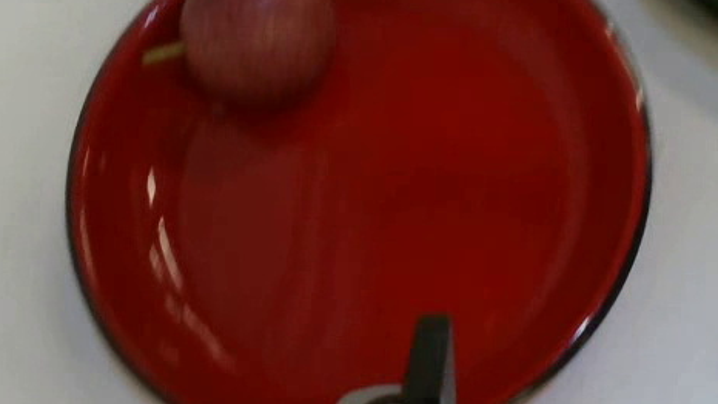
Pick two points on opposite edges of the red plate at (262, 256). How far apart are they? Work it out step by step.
Real span ≈ 24.6 cm
Opposite edges: (67, 189), (647, 148)
Span in the image = √((647 - 67)² + (189 - 148)²) = 581 px
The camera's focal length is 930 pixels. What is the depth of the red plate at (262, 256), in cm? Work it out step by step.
Distance from the camera = focal length × real span / span in the image = 930 × 24.6 / 581 = 39.4 cm
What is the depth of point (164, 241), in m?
0.418
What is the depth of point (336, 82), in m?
0.445
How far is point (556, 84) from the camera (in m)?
0.427
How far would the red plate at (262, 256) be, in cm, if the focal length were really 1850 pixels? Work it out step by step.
Distance from the camera = focal length × real span / span in the image = 1850 × 24.6 / 581 = 78.3 cm
